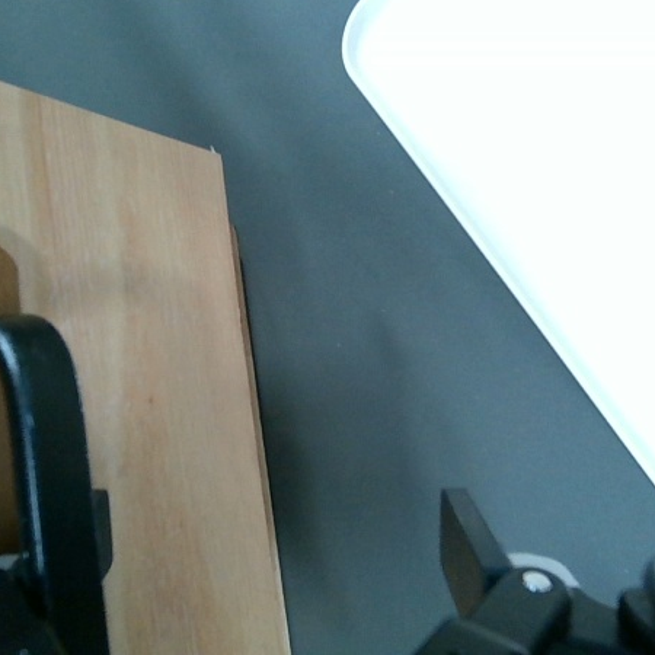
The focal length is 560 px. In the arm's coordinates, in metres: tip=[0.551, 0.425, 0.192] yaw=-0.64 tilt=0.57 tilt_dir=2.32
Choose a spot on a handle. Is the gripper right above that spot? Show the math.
Handle: pixel (51, 451)
Spot straight below the gripper: (478, 385)
Error right in the picture ≈ -0.010 m
Error up in the picture ≈ 0.027 m (measured in the arm's xy plane; from this camera angle, the point appears below the landing spot)
Picture right, in the arm's axes = (cos(yaw), sin(yaw)) = (cos(-0.64), sin(-0.64)) = (0.802, -0.597)
Picture up, in the arm's axes = (-sin(yaw), cos(yaw)) = (0.597, 0.802)
Move = error right × picture right + error up × picture up = -0.010 × (0.802, -0.597) + 0.027 × (0.597, 0.802) = (0.008, 0.028) m
Target = tip + move = (0.551, 0.425) + (0.008, 0.028) = (0.559, 0.453) m
Length of the move = √(0.008² + 0.028²) = 0.029 m
Lined up (within 0.02 m)? 0.029 ≥ 0.02, so no
